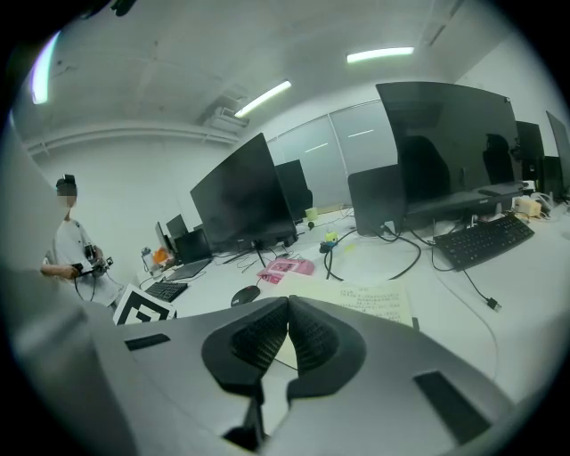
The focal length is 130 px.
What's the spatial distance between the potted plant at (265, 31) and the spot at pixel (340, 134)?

not found

